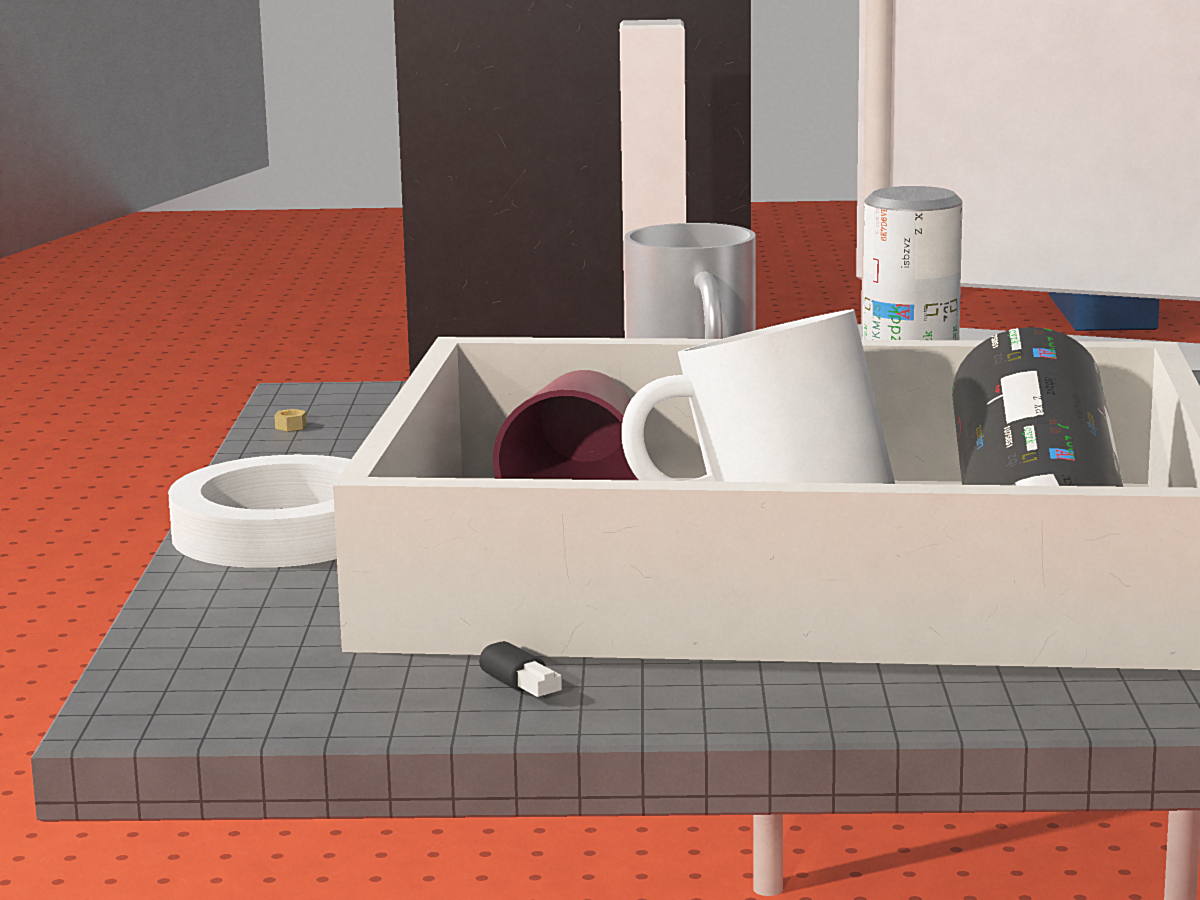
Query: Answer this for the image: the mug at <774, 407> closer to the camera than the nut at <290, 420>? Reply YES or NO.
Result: YES.
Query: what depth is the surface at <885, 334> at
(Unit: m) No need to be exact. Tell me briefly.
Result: 1.3 metres, roughly.
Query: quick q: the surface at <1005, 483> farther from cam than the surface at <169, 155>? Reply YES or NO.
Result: NO.
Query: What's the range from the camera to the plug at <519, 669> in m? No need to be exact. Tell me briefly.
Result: About 1.0 metres from the camera.
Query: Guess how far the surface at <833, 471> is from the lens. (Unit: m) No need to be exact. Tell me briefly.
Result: Roughly 1.0 metres.
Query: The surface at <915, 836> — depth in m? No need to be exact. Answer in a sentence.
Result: I'd estimate 2.3 metres.
